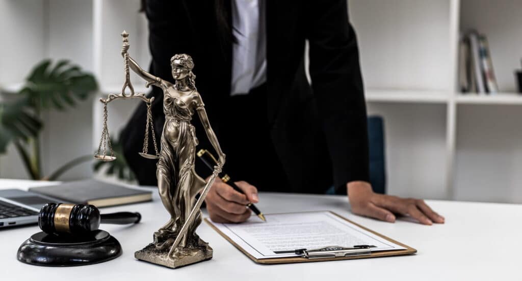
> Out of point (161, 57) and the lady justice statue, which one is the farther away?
point (161, 57)
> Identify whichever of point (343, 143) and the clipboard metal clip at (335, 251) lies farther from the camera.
point (343, 143)
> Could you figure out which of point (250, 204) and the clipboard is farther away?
point (250, 204)
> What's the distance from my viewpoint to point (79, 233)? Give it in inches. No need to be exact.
41
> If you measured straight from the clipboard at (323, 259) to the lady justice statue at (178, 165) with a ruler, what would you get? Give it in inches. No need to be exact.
8
